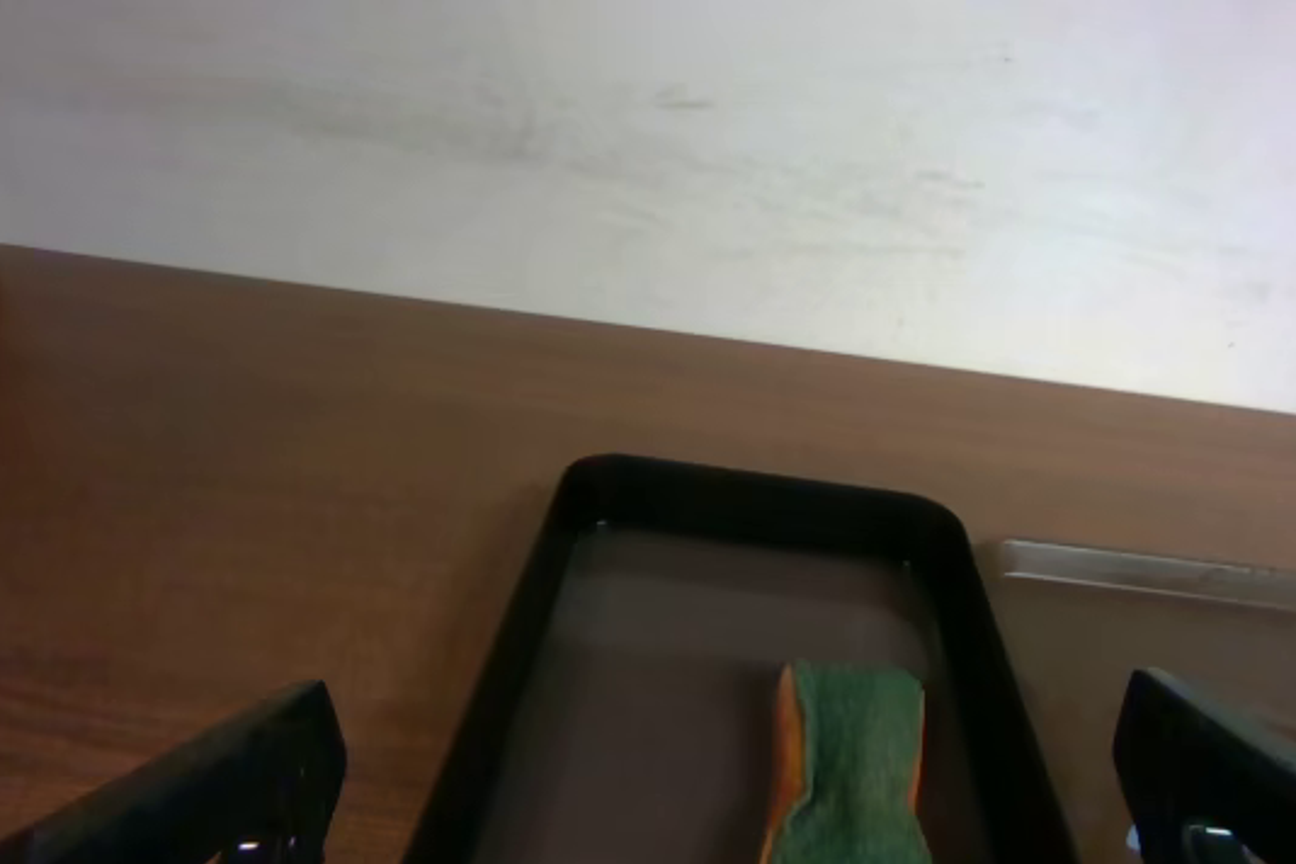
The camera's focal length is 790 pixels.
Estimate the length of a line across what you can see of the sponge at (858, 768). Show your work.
True size ≈ 4.8 cm
Edges: (775, 768), (918, 768)
Apparent size = 918 - 775 = 143 px
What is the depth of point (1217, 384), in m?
0.645
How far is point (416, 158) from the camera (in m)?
0.564
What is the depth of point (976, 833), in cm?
27.3
